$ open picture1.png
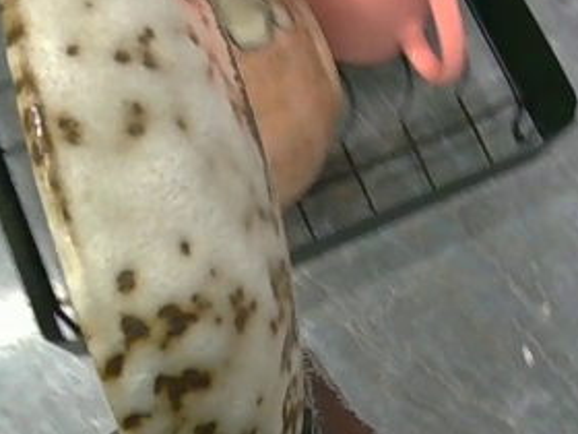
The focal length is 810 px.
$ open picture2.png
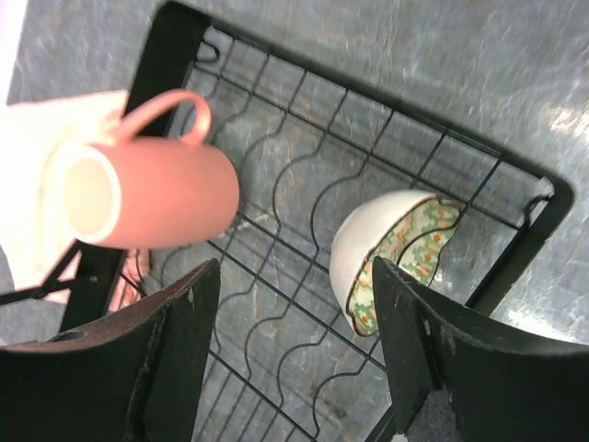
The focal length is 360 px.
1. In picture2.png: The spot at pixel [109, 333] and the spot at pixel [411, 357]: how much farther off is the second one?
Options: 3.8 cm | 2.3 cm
2.3 cm
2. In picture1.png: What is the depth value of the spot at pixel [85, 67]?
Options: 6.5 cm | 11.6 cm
6.5 cm
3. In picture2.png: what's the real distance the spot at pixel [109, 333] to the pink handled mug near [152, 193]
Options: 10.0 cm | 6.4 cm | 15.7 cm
15.7 cm
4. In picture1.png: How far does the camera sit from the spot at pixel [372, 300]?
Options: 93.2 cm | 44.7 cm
44.7 cm
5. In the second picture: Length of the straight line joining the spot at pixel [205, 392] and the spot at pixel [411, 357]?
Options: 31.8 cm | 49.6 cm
31.8 cm
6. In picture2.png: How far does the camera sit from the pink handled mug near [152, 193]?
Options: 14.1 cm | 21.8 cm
21.8 cm
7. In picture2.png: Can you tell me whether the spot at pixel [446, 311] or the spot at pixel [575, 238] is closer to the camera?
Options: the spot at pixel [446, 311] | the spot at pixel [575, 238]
the spot at pixel [446, 311]
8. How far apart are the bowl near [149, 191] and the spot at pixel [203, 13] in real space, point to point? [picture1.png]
2.4 cm
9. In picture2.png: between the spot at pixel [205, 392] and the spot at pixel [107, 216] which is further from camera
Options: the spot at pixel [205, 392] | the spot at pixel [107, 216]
the spot at pixel [205, 392]
